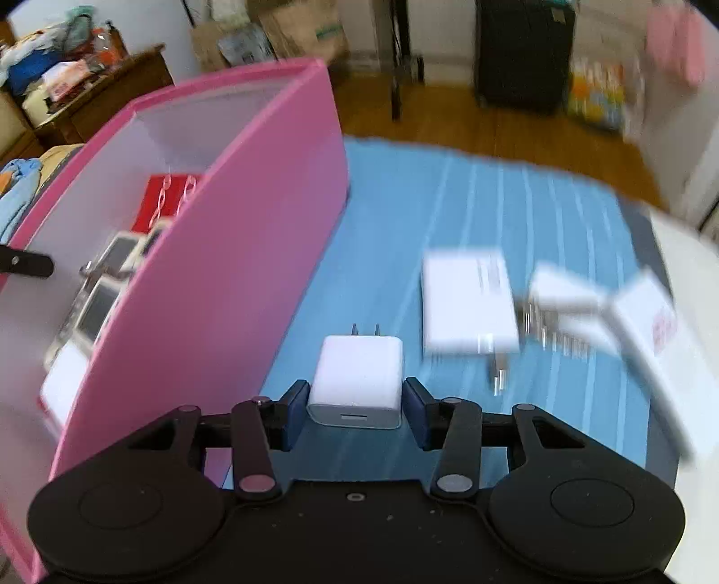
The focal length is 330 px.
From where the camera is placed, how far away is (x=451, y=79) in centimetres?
118.2

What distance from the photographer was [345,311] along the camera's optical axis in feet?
0.653

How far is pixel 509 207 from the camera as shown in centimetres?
22.5

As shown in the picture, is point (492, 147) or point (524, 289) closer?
point (524, 289)

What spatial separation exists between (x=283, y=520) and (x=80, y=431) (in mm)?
74

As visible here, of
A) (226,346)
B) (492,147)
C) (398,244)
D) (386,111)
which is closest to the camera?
(226,346)

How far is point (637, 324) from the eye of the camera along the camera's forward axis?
141 millimetres

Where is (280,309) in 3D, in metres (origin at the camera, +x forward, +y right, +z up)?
(0.178, -0.040, 0.002)

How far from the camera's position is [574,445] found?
6.5 cm

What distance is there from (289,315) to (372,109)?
48.35 inches

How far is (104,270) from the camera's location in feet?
0.721

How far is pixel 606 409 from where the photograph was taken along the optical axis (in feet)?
0.458

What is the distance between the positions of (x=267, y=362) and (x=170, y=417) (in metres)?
0.098

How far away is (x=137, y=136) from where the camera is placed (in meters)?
0.233

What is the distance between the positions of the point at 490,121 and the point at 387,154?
1.059m

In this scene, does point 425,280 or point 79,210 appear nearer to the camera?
point 425,280

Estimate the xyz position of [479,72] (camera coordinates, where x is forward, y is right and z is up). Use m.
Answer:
(0.959, 0.470, 0.910)

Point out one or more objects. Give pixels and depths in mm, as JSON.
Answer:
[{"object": "larger white power adapter", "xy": [468, 301], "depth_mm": 164}]
